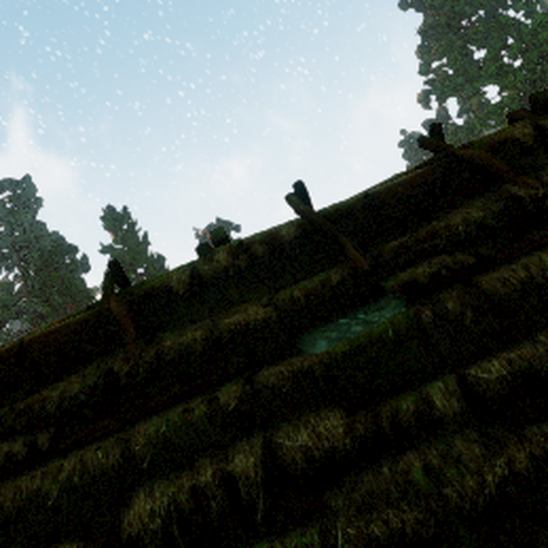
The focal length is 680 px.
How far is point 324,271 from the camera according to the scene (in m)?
6.38

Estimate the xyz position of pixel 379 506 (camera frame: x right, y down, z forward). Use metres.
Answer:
(0.59, 1.32, 3.95)

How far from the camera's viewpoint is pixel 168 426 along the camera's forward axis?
5.13 meters

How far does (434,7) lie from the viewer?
261ft

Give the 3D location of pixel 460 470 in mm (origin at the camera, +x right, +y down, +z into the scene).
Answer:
(1047, 1117, 3979)

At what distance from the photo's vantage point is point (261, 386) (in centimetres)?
524

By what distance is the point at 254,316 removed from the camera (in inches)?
241

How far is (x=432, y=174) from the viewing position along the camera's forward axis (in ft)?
23.9

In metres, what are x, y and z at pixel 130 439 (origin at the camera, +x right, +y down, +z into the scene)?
(-1.11, 1.25, 5.11)

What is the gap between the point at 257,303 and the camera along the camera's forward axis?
6279mm

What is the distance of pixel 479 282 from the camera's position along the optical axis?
212 inches

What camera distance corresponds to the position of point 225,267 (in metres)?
7.08
